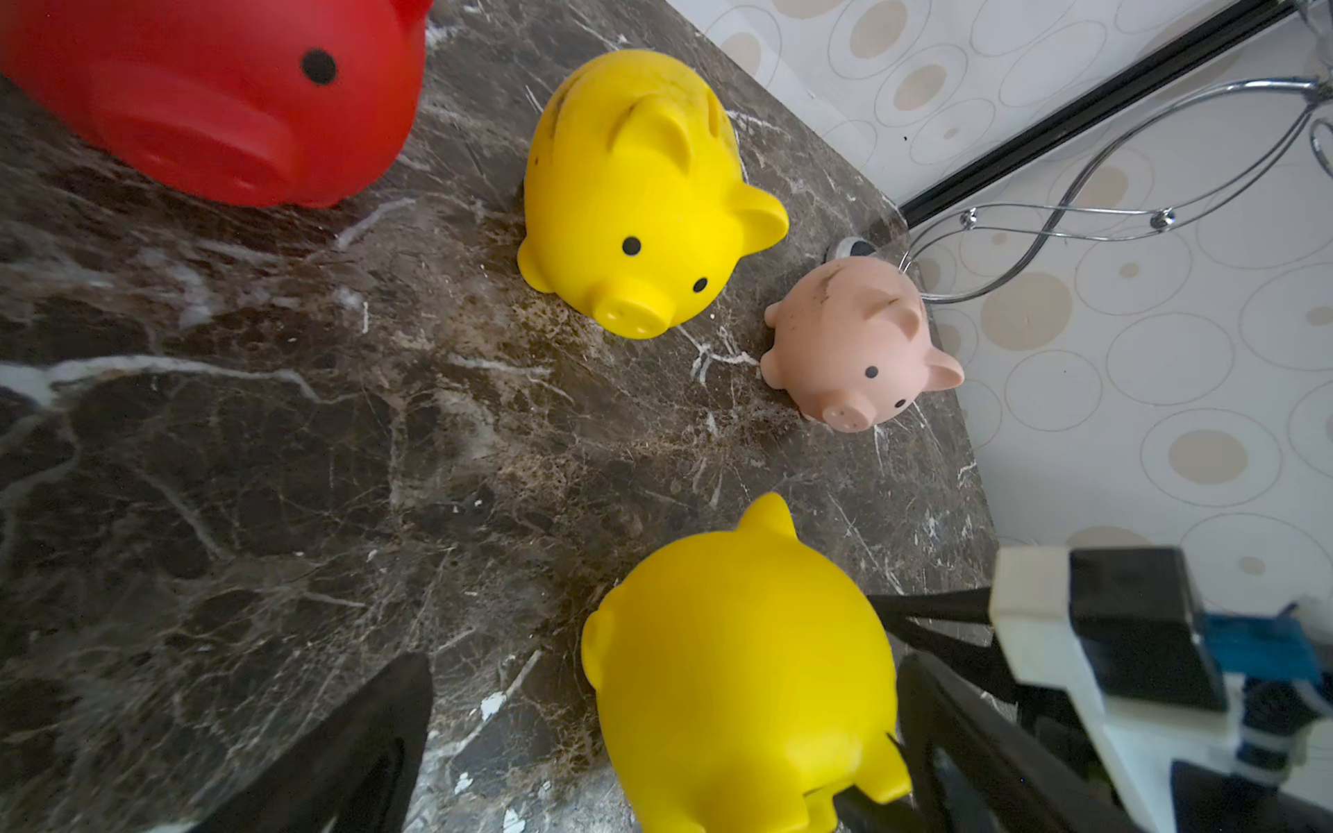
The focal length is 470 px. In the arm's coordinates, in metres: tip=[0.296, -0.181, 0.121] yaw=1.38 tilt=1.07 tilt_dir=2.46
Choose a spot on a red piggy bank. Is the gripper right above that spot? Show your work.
Red piggy bank: at (252, 99)
Where the gripper would land: (465, 660)
Gap right in the picture ≈ -0.096 m
Gap up in the picture ≈ 0.119 m
Picture right, in the arm's axes = (cos(yaw), sin(yaw)) = (cos(1.38), sin(1.38)) = (0.190, 0.982)
Picture up, in the arm's axes = (-sin(yaw), cos(yaw)) = (-0.982, 0.190)
Move = gap right × picture right + gap up × picture up = -0.096 × (0.190, 0.982) + 0.119 × (-0.982, 0.190) = (-0.135, -0.072) m
New position = tip + move = (0.296, -0.181) + (-0.135, -0.072) = (0.161, -0.253) m
Length of the move = √((-0.135)² + (-0.072)²) = 0.153 m
Lined up (within 0.02 m)? 0.153 ≥ 0.02, so no
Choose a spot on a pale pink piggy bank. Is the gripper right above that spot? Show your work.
Pale pink piggy bank: at (854, 359)
Where the gripper would land: (465, 660)
Gap right in the picture ≈ 0.189 m
Gap up in the picture ≈ 0.156 m
Picture right, in the arm's axes = (cos(yaw), sin(yaw)) = (cos(1.38), sin(1.38)) = (0.190, 0.982)
Picture up, in the arm's axes = (-sin(yaw), cos(yaw)) = (-0.982, 0.190)
Move = gap right × picture right + gap up × picture up = 0.189 × (0.190, 0.982) + 0.156 × (-0.982, 0.190) = (-0.117, 0.215) m
New position = tip + move = (0.296, -0.181) + (-0.117, 0.215) = (0.179, 0.034) m
Length of the move = √((-0.117)² + 0.215²) = 0.245 m
Lined up (within 0.02 m)? 0.245 ≥ 0.02, so no
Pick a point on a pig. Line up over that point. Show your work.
Pig: at (646, 212)
Where the gripper would land: (465, 660)
Gap right in the picture ≈ 0.014 m
Gap up in the picture ≈ 0.145 m
Picture right, in the arm's axes = (cos(yaw), sin(yaw)) = (cos(1.38), sin(1.38)) = (0.190, 0.982)
Picture up, in the arm's axes = (-sin(yaw), cos(yaw)) = (-0.982, 0.190)
Move = gap right × picture right + gap up × picture up = 0.014 × (0.190, 0.982) + 0.145 × (-0.982, 0.190) = (-0.140, 0.041) m
New position = tip + move = (0.296, -0.181) + (-0.140, 0.041) = (0.156, -0.140) m
Length of the move = √((-0.140)² + 0.041²) = 0.146 m
Lined up before the move (within 0.02 m)? 0.146 ≥ 0.02, so no
